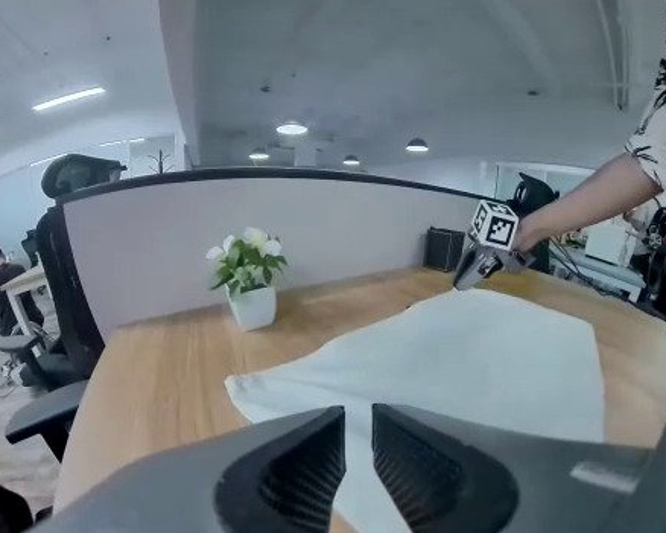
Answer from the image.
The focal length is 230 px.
Given 30 cm, is point (523, 293) nearer the camera than that?
Answer:
No.
From the camera, how far is point (320, 413)? In cm, please. No need to be exact. Use a full sentence.
Answer:
The depth of point (320, 413) is 9 cm.
Given the shirt at (496, 354) and point (358, 439), return the one farther from the camera. Use a full sentence.
Answer:
Between point (358, 439) and the shirt at (496, 354), the one that lies farther from the camera is the shirt at (496, 354).
distance camera point (370, 213)
In cm, please. No need to be exact. Use a full sentence.
Answer:
As far as I can tell, point (370, 213) is 56 cm from the camera.
